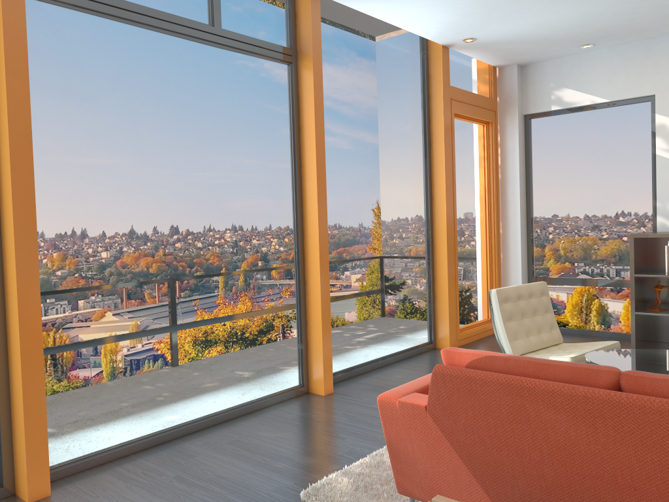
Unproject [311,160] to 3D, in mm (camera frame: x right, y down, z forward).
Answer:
(-176, -669, 4534)

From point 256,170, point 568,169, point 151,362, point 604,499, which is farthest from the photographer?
point 568,169

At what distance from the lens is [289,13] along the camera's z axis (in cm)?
454

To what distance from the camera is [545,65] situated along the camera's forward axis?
6.68 metres

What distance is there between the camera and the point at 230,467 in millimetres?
3270

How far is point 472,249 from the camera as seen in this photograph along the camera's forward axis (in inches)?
261

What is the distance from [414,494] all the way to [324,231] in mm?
2486

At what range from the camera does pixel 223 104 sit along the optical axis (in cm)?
407

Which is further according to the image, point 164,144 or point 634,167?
point 634,167

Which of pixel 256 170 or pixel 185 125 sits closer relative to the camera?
pixel 185 125

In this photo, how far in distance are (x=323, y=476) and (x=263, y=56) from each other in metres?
2.96

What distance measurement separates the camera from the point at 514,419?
2007 mm

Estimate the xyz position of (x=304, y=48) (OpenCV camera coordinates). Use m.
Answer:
(-0.23, -1.54, 4.52)

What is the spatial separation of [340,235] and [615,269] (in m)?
3.34

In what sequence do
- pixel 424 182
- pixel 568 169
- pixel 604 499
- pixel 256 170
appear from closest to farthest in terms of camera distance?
1. pixel 604 499
2. pixel 256 170
3. pixel 424 182
4. pixel 568 169

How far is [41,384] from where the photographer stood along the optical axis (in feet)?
9.69

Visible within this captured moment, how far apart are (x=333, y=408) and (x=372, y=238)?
5.68ft

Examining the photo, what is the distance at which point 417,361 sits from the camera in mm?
5608

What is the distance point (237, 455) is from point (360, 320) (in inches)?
81.0

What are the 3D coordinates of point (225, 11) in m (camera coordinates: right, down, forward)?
(-0.77, -1.65, 4.09)

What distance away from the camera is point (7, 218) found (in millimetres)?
2901

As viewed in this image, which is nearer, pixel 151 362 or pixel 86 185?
pixel 86 185

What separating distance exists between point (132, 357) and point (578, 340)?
15.6 feet
